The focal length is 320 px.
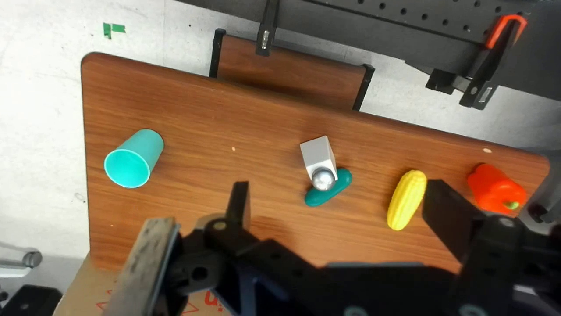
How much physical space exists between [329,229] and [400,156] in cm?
14.8

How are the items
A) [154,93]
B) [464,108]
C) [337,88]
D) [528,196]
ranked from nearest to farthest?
[154,93] < [528,196] < [337,88] < [464,108]

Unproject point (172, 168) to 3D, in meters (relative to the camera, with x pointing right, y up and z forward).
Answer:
(-0.148, -0.013, 0.436)

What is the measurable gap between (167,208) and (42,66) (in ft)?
3.493

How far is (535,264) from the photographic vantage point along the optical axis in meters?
0.113

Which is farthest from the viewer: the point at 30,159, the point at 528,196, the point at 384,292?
the point at 30,159

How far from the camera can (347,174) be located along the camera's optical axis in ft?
1.337

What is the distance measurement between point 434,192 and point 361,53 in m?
1.051

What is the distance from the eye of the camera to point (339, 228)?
47.4 centimetres

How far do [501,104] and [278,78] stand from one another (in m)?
0.836

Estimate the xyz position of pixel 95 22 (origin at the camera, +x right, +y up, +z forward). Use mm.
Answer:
(-629, 461, 1087)

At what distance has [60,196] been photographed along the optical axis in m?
1.431

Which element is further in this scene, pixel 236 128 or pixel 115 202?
pixel 115 202

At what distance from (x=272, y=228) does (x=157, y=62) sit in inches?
35.83

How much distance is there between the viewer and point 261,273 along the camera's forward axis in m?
0.086

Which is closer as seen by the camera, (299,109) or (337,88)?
(299,109)

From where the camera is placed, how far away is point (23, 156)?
1.339 metres

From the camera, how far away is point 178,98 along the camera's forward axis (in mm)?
394

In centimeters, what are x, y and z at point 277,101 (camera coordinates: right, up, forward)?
(-0.5, 7.1, 39.1)

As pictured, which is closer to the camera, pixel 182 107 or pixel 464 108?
pixel 182 107

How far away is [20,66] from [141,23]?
1.611ft

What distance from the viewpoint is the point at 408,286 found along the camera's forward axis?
89 mm

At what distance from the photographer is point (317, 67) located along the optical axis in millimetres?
1068
